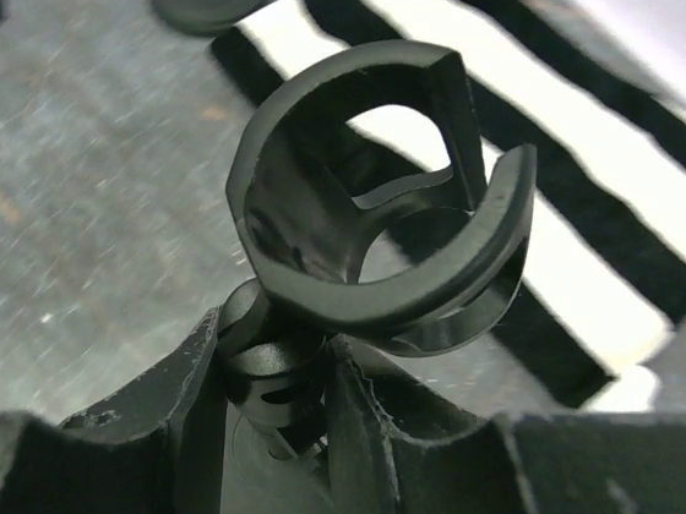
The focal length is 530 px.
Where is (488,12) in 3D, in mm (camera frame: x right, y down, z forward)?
(120, -205, 458)

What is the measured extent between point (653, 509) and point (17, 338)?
361 mm

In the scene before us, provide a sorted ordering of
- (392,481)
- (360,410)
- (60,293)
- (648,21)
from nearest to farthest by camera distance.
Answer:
(392,481)
(360,410)
(60,293)
(648,21)

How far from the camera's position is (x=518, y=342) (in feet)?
1.146

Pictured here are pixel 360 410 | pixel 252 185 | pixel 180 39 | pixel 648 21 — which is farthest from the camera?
pixel 648 21

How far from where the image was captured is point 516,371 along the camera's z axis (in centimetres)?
35.6

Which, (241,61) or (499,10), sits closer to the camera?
(241,61)

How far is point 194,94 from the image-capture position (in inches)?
16.52

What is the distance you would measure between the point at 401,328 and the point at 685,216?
1.268ft

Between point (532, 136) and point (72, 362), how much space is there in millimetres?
353

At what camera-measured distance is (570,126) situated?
412mm

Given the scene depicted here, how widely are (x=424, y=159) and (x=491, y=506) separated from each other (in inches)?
13.61

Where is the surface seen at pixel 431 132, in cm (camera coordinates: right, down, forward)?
(6.3, -9.0, 39.1)

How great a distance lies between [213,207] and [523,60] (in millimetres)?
273

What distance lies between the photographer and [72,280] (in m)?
0.336

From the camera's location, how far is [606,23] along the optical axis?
21.17 inches

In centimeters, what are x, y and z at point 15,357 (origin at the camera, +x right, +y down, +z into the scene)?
(-20.4, 6.3, 30.8)

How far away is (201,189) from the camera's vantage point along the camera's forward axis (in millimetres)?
382

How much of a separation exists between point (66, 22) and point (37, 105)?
0.095 metres

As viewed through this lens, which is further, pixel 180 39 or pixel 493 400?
pixel 180 39

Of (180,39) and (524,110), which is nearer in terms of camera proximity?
(524,110)

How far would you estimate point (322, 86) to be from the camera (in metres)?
0.105

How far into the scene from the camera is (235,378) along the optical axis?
0.113 metres
